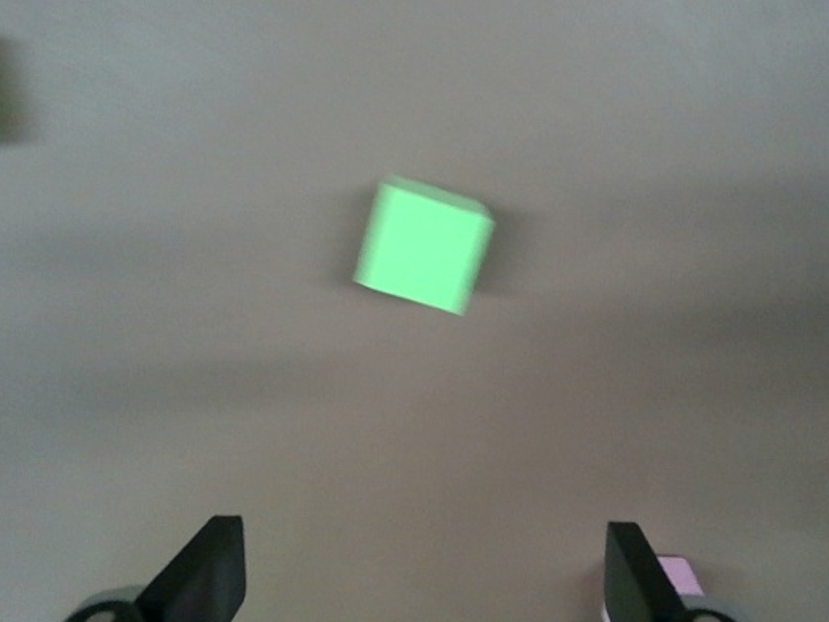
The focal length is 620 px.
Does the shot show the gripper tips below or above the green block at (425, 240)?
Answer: below
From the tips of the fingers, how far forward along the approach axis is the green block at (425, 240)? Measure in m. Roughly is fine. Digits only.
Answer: 0.20
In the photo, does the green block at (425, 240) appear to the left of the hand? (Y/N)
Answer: Y
